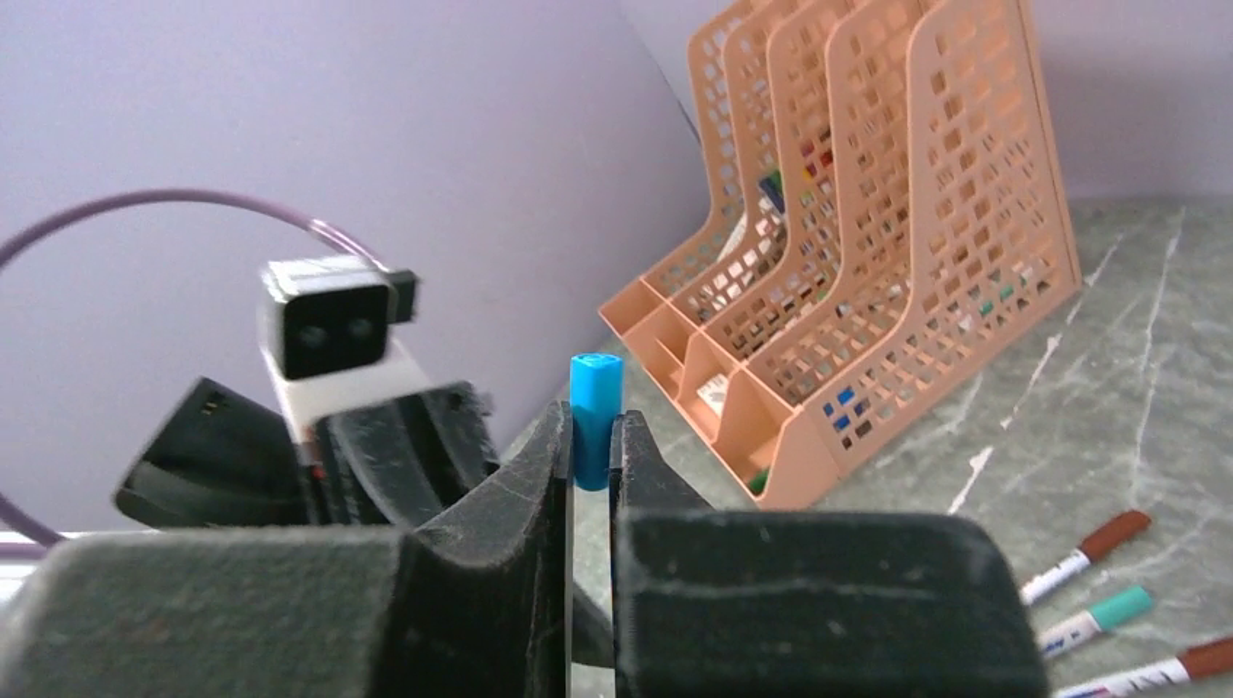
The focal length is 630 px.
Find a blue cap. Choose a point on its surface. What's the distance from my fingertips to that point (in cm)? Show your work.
Where the fingertips would meet: at (603, 425), depth ~ 14.9 cm
Blue cap: at (1123, 607), depth ~ 34.2 cm
Ahead = object depth - fingertip depth = 34.2 - 14.9 = 19.3 cm
Right of the fingertips ~ 27.7 cm
Down from the fingertips ~ 12.4 cm
Distance = sqrt(ahead**2 + right**2 + down**2) = sqrt(19.3**2 + 27.7**2 + 12.4**2) = 36.0 cm
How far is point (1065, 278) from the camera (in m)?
0.501
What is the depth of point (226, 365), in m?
0.624
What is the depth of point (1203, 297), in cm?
44.8
